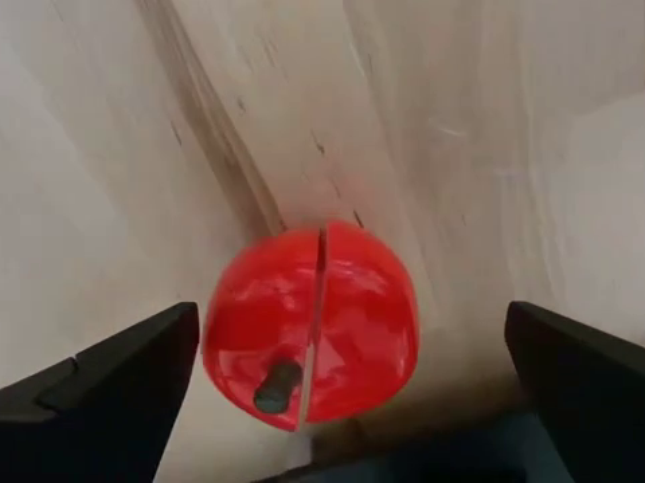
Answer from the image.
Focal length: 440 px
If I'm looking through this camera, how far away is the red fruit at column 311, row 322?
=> 10.5 cm.
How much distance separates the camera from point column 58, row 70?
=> 13.1 cm.
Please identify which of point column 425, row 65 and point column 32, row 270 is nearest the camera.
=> Point column 425, row 65.
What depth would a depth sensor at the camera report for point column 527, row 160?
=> 14.6 cm.
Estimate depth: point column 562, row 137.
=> 14.3 cm.
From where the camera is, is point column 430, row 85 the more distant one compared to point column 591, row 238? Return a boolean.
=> False
